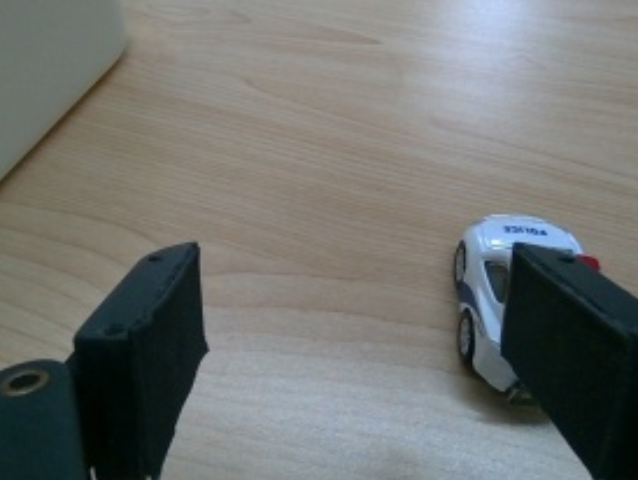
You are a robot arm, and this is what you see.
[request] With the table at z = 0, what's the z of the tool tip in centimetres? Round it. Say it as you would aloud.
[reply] Six centimetres.
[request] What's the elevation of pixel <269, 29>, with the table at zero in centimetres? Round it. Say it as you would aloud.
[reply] Zero centimetres.
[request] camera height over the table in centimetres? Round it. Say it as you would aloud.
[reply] Fifteen centimetres.
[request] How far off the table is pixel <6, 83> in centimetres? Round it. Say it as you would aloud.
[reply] Four centimetres.
